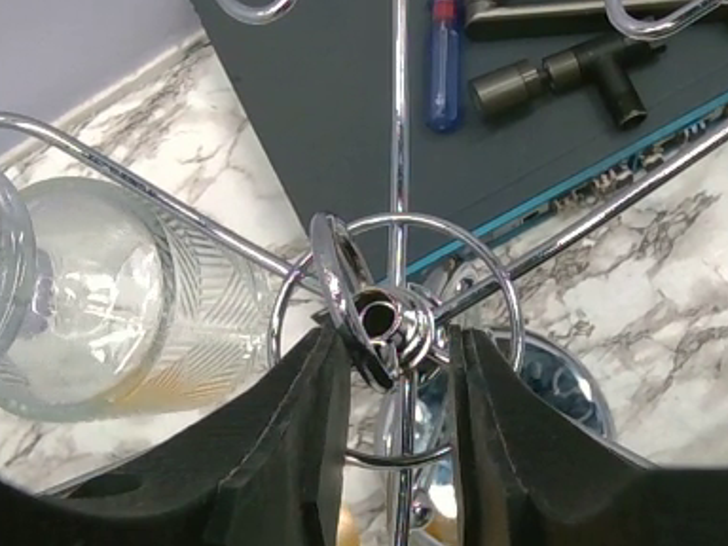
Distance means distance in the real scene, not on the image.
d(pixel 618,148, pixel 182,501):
43.6 cm.
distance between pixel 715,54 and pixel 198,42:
39.0 cm.
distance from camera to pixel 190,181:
56.6 cm.
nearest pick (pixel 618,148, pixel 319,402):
Pixel 319,402.
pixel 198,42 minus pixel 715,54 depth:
14.7 cm.
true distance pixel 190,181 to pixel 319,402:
46.9 cm.
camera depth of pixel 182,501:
6.6 cm.
